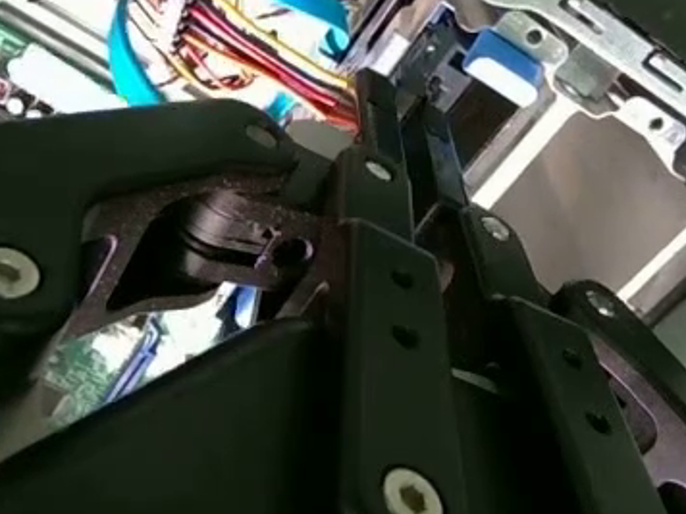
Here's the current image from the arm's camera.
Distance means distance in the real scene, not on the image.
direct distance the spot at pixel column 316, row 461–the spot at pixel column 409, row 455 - 0.9 cm
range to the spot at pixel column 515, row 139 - 17.8 cm
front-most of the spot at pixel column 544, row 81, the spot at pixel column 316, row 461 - the spot at pixel column 316, row 461
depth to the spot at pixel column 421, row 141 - 14.5 cm
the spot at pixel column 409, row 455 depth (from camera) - 7.0 cm
